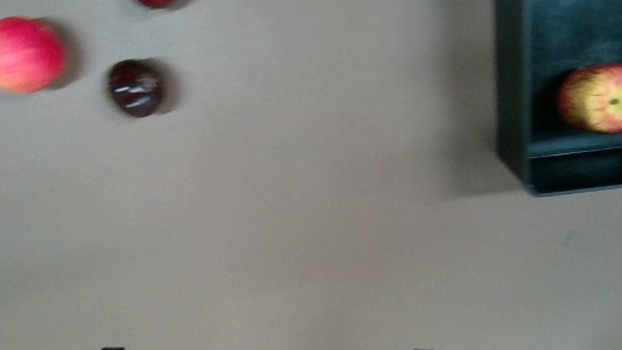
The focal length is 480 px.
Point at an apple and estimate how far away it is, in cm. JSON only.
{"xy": [603, 99], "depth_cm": 45.6}
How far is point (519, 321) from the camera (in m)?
0.602
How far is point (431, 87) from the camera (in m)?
0.523
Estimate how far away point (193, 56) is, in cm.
52.4
